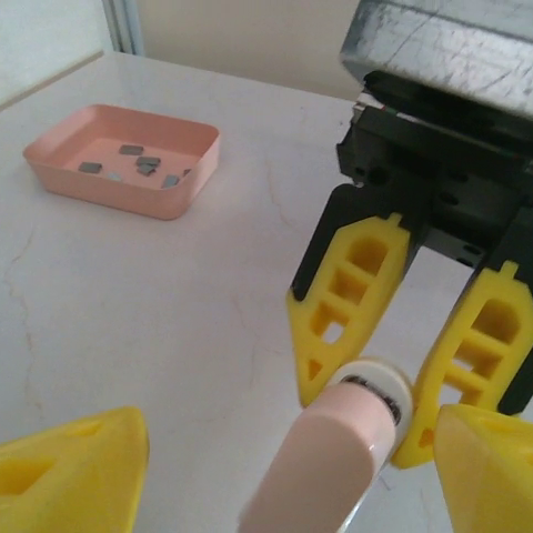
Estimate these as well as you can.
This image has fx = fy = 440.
Find: distance between gripper tips and the pink tray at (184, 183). I need it in meters. Answer in a sentence.
The gap is 0.372 meters.

